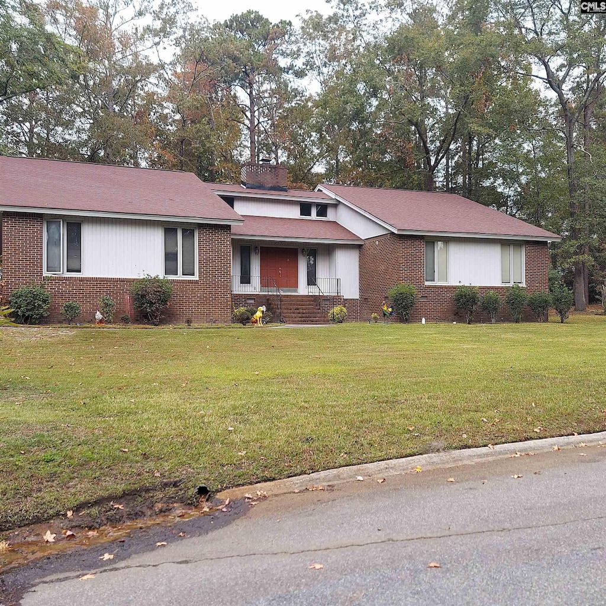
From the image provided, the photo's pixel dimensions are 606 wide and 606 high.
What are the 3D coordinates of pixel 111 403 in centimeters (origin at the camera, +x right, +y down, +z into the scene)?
(-234, 122, 698)

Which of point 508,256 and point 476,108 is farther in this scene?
point 476,108

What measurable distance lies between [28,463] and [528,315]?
21.2 m

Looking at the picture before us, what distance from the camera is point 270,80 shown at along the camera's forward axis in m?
42.6

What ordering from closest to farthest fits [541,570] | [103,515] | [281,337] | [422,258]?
[541,570]
[103,515]
[281,337]
[422,258]

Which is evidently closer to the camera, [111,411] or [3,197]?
[111,411]

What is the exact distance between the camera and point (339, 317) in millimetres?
20000

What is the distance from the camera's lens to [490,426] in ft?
20.5

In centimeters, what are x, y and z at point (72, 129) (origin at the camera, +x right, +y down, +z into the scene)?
(-1413, -1065, 3509)

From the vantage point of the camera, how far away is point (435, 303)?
21.7 m

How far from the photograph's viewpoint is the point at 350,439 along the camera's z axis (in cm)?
577

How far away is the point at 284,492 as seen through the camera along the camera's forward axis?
477 centimetres

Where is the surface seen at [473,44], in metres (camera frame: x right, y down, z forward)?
(8.83, -13.39, 29.59)

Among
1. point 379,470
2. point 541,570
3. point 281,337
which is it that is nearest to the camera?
point 541,570

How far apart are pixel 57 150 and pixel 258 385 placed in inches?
1221

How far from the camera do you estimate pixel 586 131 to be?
33312 millimetres

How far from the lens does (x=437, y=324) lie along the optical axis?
64.5 feet

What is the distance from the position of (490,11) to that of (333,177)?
43.6 feet

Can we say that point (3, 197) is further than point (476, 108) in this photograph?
No

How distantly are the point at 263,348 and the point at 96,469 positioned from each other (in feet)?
25.5

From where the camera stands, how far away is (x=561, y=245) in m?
28.8

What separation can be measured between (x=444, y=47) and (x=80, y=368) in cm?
2780

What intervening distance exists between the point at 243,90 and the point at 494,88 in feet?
63.0
